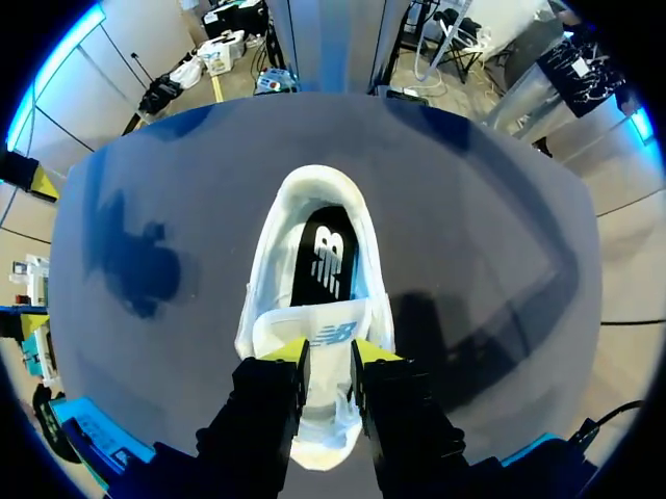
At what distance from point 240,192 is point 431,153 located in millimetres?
256

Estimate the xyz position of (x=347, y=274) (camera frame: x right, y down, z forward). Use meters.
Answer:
(0.013, 0.017, 0.185)

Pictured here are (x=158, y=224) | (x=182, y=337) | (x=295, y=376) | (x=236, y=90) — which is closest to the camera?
(x=295, y=376)

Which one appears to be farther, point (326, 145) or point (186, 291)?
point (326, 145)

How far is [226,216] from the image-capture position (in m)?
0.24

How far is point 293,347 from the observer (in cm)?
9.5

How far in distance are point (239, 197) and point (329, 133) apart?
0.14m

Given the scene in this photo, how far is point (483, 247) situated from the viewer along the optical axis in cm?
23.7

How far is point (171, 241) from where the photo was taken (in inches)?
9.29

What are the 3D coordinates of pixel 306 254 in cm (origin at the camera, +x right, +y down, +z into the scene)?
(-2.2, 0.0, 19.5)

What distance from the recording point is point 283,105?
269 mm

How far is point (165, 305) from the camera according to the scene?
0.22m

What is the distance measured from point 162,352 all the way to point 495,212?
19.82 inches

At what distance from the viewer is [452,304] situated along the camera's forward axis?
22.6 cm

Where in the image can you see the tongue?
(321,335)

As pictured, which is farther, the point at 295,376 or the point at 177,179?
the point at 177,179

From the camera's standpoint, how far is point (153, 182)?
251mm

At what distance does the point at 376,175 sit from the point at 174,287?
29.0cm
